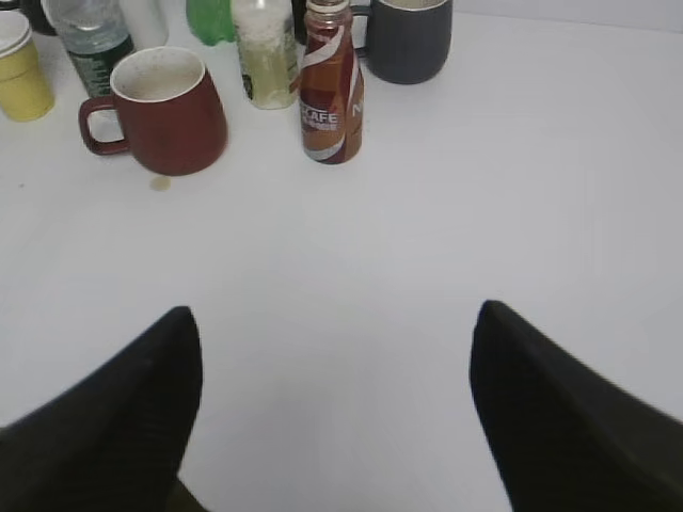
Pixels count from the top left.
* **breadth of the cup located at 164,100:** 12.2 cm.
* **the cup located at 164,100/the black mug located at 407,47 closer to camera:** The cup.
